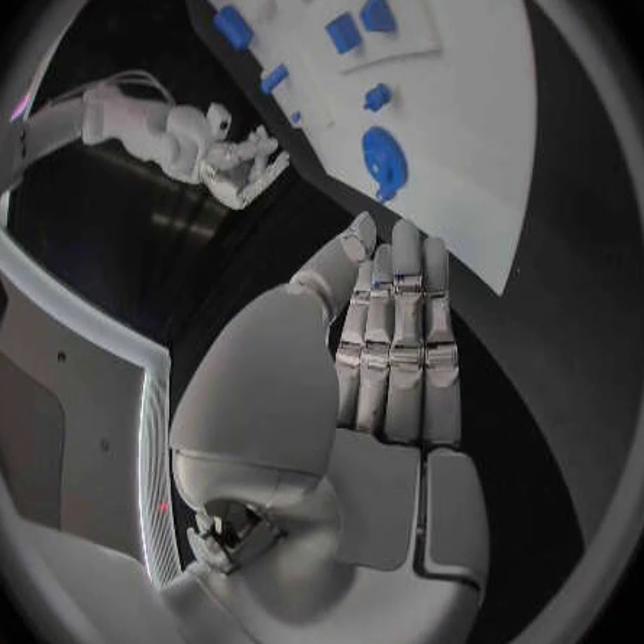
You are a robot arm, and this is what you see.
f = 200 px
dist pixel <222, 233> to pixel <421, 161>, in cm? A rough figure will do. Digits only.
118
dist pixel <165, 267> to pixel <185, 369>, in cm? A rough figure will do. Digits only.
61
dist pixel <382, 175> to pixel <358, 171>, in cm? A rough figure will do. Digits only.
10
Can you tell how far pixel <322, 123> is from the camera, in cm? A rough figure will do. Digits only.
21
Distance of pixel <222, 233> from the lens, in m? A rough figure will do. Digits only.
1.04
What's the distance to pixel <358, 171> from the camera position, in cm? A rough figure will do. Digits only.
25
